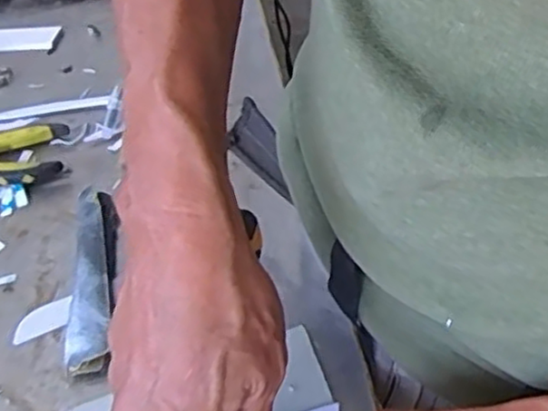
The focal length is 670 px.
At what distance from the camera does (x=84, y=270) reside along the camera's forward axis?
453mm

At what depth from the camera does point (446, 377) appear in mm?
352

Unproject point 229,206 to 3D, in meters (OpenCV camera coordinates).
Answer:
(-0.018, 0.000, 0.289)

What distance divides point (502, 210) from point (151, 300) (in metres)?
0.148

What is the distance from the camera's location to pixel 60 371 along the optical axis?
424 mm

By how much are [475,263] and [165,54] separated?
15.6 centimetres

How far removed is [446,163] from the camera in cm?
21.8

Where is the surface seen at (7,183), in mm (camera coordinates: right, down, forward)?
(-189, -18, 525)

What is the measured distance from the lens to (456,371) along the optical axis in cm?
34.6

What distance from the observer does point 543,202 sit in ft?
0.719

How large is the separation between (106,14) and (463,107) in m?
0.554

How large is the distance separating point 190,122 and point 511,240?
14.0 cm

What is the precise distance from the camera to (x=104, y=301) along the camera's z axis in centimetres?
43.7

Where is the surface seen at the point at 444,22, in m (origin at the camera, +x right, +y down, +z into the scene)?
(0.058, -0.063, 0.221)

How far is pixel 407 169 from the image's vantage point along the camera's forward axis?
0.773 feet

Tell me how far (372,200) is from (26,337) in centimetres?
26.7

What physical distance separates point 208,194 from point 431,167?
101mm

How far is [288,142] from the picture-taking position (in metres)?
0.391
